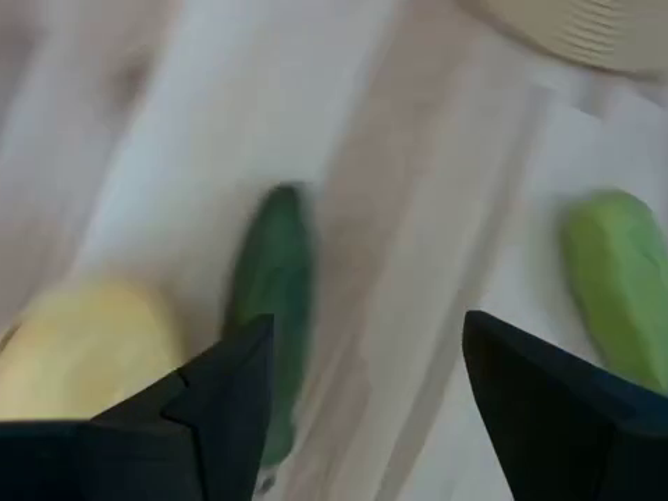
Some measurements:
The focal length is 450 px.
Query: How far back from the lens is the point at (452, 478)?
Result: approximately 252 mm
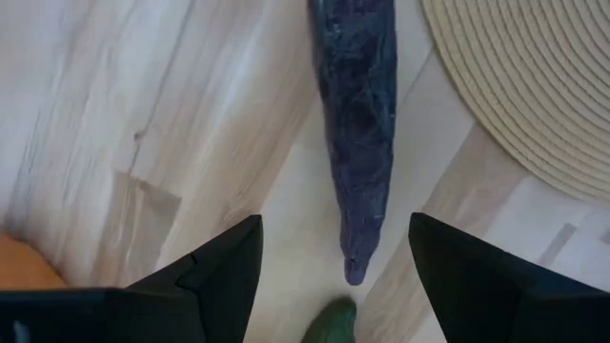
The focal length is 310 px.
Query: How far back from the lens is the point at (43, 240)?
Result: approximately 185 mm
